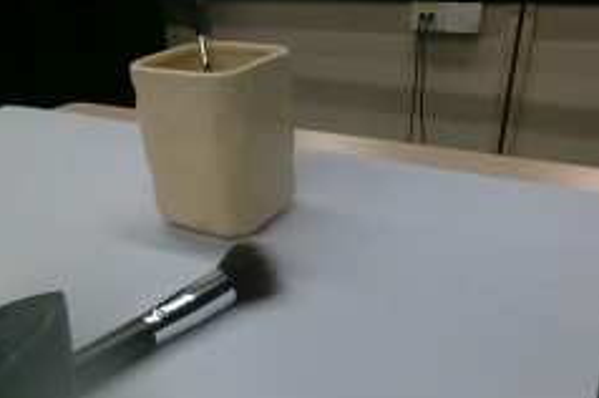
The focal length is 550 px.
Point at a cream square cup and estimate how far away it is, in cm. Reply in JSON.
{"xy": [215, 114], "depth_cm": 30.9}
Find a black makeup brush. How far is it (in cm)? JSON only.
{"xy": [240, 280], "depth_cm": 29.5}
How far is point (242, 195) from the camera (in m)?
0.342
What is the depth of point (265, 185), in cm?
35.6
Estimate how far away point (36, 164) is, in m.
0.501
